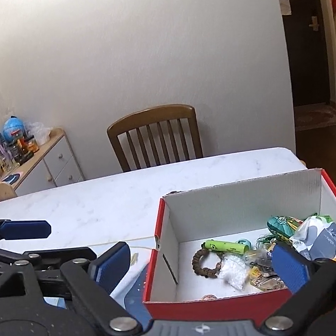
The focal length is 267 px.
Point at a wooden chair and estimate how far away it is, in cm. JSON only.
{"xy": [157, 134], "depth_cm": 134.0}
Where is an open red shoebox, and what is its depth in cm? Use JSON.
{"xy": [215, 308], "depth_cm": 26.3}
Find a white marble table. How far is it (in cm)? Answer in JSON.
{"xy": [91, 201], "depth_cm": 68.4}
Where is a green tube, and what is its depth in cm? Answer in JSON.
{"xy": [227, 246], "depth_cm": 41.5}
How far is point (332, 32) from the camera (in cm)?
235.0
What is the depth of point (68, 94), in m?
1.24
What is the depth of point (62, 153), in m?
1.29
